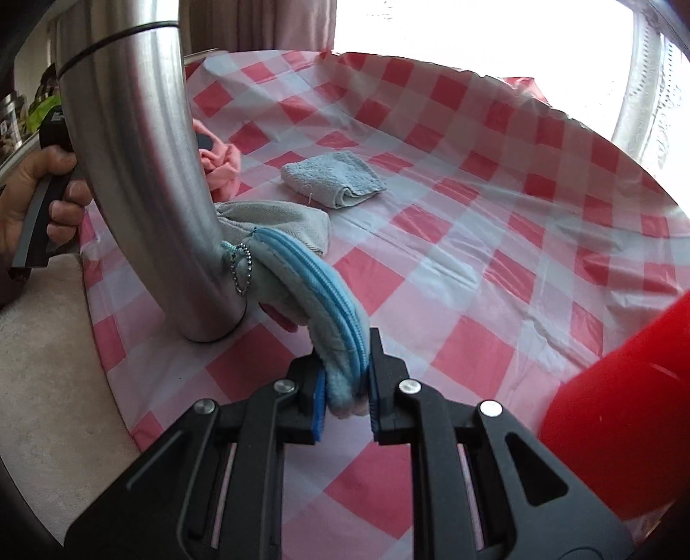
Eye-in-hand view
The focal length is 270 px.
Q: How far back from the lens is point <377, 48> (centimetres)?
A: 43.8
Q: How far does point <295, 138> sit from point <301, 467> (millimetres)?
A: 460
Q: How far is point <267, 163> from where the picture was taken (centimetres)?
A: 36.4
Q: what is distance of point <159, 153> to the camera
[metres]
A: 0.082
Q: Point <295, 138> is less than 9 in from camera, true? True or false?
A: False.
